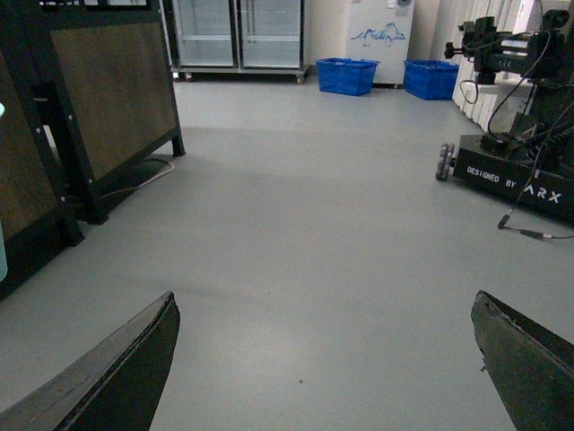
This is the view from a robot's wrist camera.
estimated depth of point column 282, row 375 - 708 mm
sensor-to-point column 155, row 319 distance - 85 mm
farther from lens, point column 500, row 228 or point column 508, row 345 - point column 500, row 228
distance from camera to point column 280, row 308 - 871 mm
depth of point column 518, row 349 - 81 mm
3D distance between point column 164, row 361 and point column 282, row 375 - 677 mm
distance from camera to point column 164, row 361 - 90 mm
